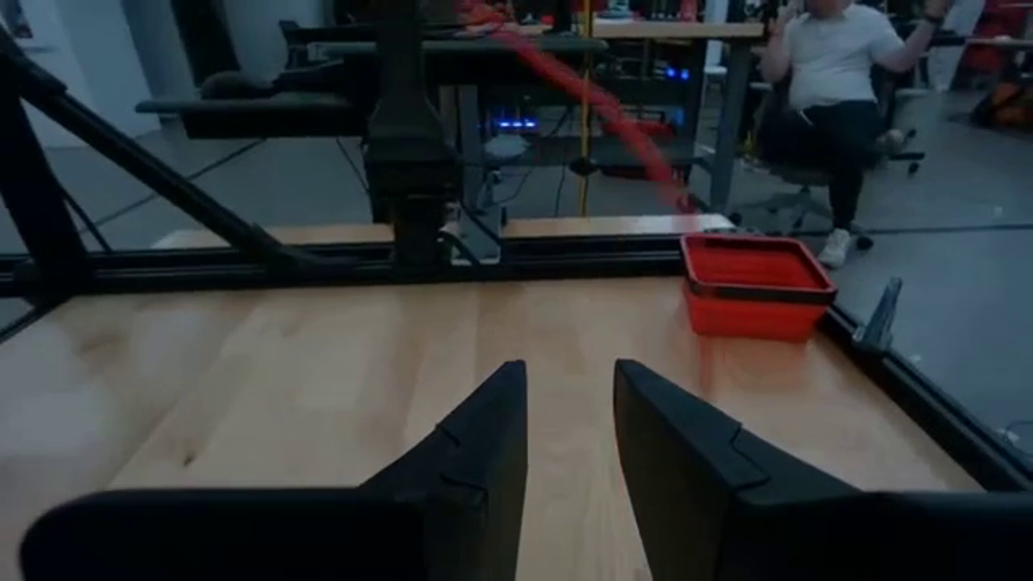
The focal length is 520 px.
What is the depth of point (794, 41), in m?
2.115
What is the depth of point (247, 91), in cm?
87.2
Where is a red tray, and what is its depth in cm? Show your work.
Location: (759, 300)
Endpoints: (684, 284), (834, 291)
Apparent size = sqrt((834 - 684)^2 + (291 - 284)^2) = 150 px
Real size: about 11.2 cm
Depth = focal length * real size / apparent size = 520 * 11.2 / 150 = 38.8 cm
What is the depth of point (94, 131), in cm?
46.5
